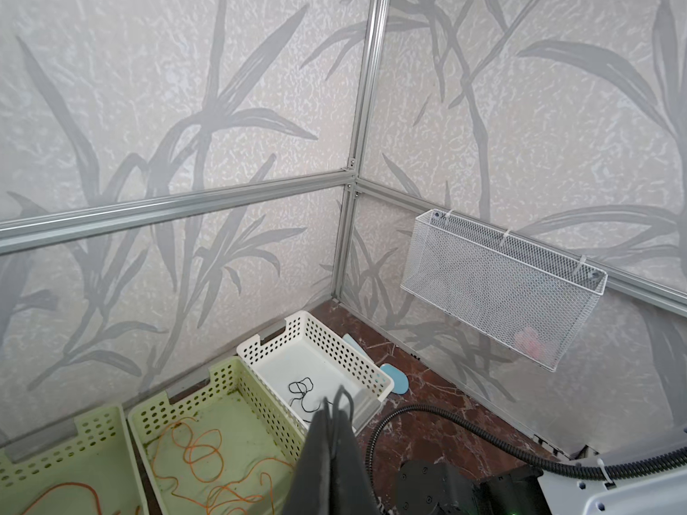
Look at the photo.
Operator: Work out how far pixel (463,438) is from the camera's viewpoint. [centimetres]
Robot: 66.5 cm
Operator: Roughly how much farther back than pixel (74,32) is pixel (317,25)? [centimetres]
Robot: 26.0 cm
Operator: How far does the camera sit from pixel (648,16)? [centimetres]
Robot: 47.6 cm
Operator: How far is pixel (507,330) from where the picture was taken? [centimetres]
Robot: 62.0 cm
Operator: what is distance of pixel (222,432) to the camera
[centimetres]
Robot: 58.3 cm
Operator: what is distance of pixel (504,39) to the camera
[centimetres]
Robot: 59.3 cm
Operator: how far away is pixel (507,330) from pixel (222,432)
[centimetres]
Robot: 59.3 cm
